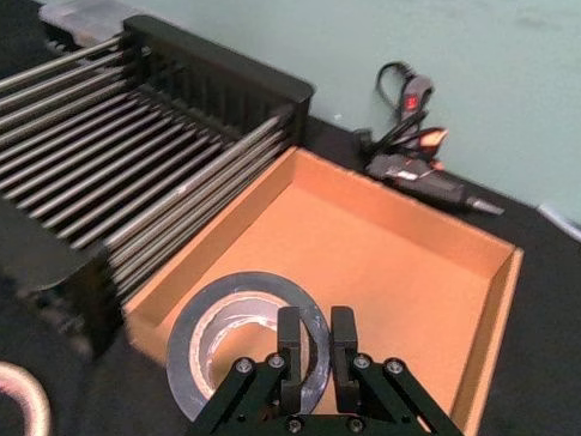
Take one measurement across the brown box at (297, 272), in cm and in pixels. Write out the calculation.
Real size: about 21.3 cm
Opposite edges: (186, 245), (504, 323)
Apparent size = sqrt((504 - 186)^2 + (323 - 245)^2) = 327 px
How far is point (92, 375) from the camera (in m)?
0.283
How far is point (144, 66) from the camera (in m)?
0.485
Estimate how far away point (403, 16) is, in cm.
41.3
